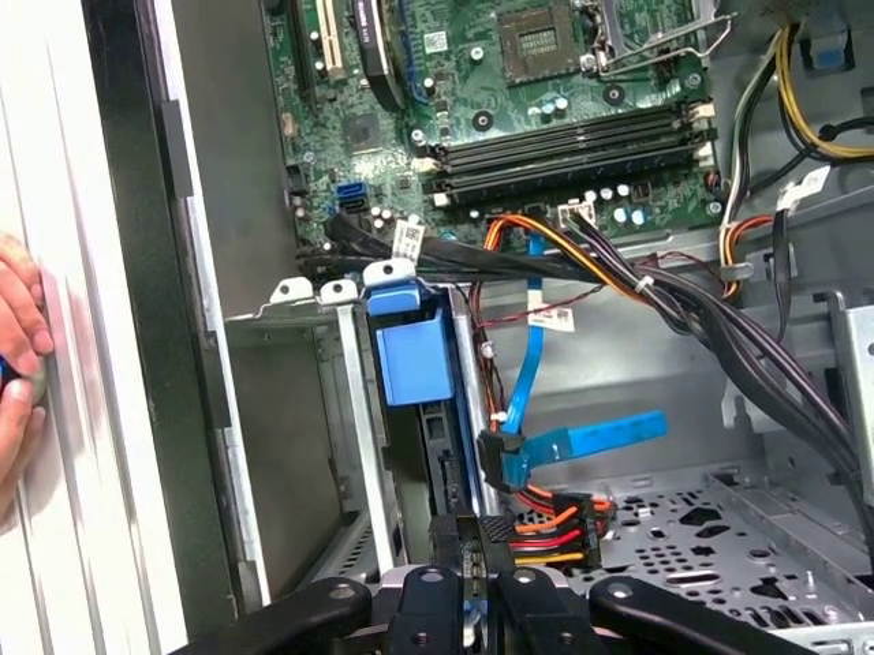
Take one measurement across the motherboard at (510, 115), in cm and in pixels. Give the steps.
Real size: about 24.3 cm
Edges: (280, 127), (712, 105)
Apparent size = sqrt((712 - 280)^2 + (127 - 105)^2) = 433 px
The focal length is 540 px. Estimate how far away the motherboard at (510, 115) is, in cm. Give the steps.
Depth = focal length * real size / apparent size = 540 * 24.3 / 433 = 30.3 cm
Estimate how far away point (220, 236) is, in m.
0.196
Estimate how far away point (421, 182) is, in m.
0.312
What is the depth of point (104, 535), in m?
0.366
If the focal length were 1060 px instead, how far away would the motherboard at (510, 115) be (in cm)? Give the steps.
Depth = focal length * real size / apparent size = 1060 * 24.3 / 433 = 59.5 cm
